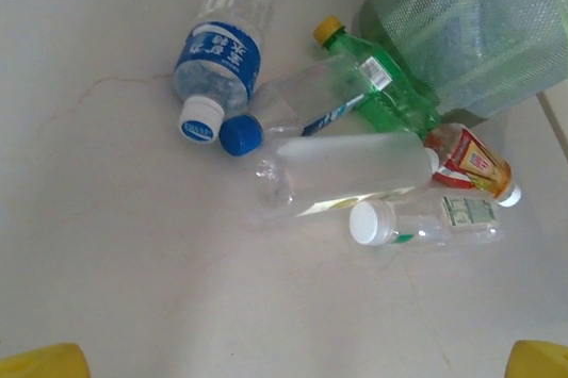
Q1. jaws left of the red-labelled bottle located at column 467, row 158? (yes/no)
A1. Yes.

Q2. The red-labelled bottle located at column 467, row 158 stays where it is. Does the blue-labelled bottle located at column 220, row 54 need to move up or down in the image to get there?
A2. Down.

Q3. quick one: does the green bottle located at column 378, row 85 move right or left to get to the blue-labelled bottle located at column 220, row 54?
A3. Left.

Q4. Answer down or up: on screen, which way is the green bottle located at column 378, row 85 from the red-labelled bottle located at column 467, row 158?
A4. Up.

